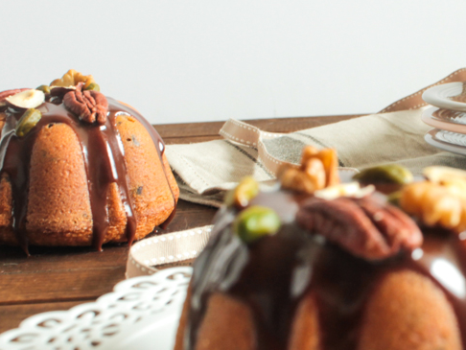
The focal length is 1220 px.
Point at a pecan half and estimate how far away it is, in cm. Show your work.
Pixel: (361, 226)
Edges: (298, 212), (422, 240)
Apparent span = √((422 − 298)² + (240 − 212)²) = 127 px
Real span ≈ 3.0 cm
Distance = focal length × real span ÷ apparent span = 1220 × 3.0 ÷ 127 = 28.8 cm
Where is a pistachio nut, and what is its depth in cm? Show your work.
Pixel: (384, 175)
Edges: (353, 176), (411, 174)
Apparent span = √((411 − 353)² + (176 − 174)²) = 58 px
Real span ≈ 1.5 cm
Distance = focal length × real span ÷ apparent span = 1220 × 1.5 ÷ 58 = 31.6 cm
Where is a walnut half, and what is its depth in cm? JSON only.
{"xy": [452, 202], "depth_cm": 29.3}
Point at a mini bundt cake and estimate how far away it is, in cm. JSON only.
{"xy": [61, 170], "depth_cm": 45.6}
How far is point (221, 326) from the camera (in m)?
0.299
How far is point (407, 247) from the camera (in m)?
0.288
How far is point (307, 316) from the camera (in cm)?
28.9
